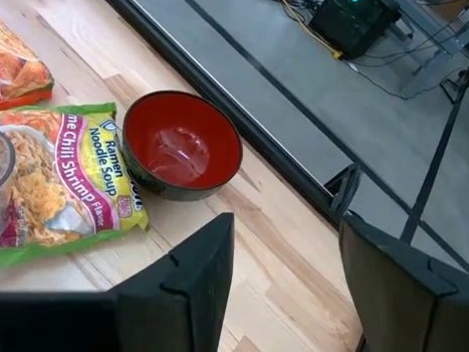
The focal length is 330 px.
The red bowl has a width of 116 millimeters.
